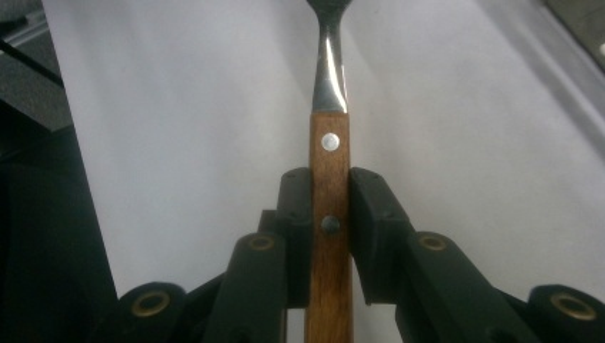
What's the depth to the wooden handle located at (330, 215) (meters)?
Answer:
Around 0.086 meters.
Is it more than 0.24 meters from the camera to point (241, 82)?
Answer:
nope
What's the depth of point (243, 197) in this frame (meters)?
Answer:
I'd say 0.146 meters.
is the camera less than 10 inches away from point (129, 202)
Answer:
yep
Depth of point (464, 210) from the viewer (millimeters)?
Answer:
Maybe 134 millimeters.
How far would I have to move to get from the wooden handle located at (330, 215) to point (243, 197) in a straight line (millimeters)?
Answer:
70 millimeters
